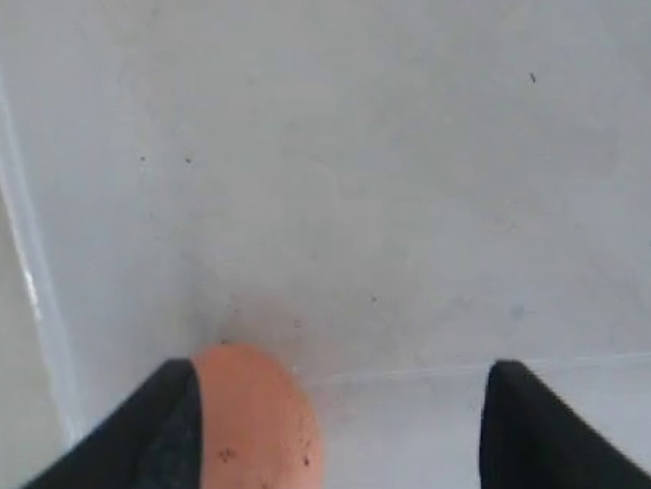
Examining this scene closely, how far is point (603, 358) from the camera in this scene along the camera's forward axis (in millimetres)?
219

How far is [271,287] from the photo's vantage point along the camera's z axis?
0.745ft

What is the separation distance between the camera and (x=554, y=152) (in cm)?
20.4

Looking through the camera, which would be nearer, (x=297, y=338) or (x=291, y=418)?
(x=291, y=418)

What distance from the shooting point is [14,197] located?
0.230m

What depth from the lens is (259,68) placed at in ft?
0.684

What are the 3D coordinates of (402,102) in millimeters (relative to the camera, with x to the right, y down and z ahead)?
(21, -39, 206)

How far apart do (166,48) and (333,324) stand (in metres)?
0.092

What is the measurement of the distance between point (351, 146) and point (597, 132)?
0.066 m

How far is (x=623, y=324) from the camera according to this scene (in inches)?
8.47

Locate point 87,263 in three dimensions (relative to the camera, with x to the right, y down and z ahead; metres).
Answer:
(-0.072, 0.006, 0.234)

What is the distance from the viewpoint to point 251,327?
23.2 cm

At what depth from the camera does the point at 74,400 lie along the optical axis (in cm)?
24.8

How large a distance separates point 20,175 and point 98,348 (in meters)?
0.058

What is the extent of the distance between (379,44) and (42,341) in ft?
0.454
